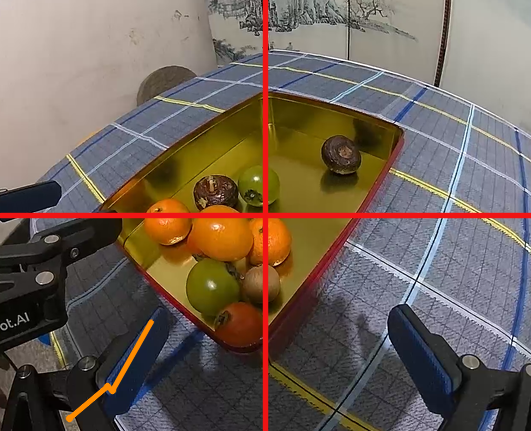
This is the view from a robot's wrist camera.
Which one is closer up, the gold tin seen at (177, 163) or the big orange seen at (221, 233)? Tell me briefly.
I'd say the big orange.
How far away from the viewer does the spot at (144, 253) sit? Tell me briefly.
About 21.3 cm.
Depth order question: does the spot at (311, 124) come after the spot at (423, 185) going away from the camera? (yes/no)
yes
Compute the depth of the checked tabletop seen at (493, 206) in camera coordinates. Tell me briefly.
Somewhere near 20.1 cm.
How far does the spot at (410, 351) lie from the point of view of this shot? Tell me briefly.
7.2 cm, roughly.
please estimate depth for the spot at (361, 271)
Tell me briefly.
18.0 cm or so.
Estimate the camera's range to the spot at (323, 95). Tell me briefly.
Close to 38.5 cm.
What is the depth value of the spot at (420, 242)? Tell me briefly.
It's about 18.8 cm away.
